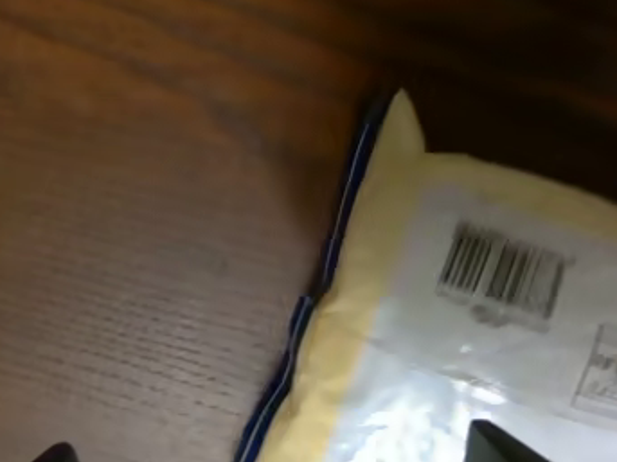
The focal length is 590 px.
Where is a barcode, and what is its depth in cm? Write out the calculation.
Location: (499, 268)
Edges: (450, 252), (559, 288)
Apparent size = √((559 − 450)² + (288 − 252)²) = 115 px
Actual size ≈ 2.6 cm
Depth = focal length × actual size ÷ apparent size = 590 × 2.6 ÷ 115 = 13.3 cm
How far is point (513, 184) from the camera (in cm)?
13.9
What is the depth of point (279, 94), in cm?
17.1
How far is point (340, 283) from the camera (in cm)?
14.5
